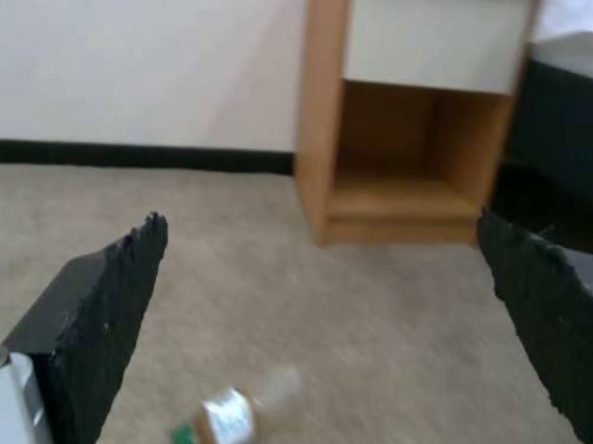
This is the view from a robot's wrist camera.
Which is closest to the camera between the bottle at column 226, row 428 and the spot at pixel column 215, row 109? Return JSON.
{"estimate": "bottle at column 226, row 428"}
Roughly how far is the spot at pixel column 121, row 188 from the bottle at column 226, row 428 in the actual scene in centimetres? Round it. Return JSON.
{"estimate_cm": 64}
What is the distance between the camera and the spot at pixel column 24, row 272 in centimetres? Round it. Return JSON.
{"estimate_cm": 66}
Which is at less depth: the spot at pixel column 218, row 124 or the spot at pixel column 320, row 61? Return JSON.
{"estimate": "spot at pixel column 320, row 61"}
how far away is the spot at pixel column 320, row 61 from the spot at pixel column 215, row 109
[centimetres] Round it. Return JSON.
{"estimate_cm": 33}
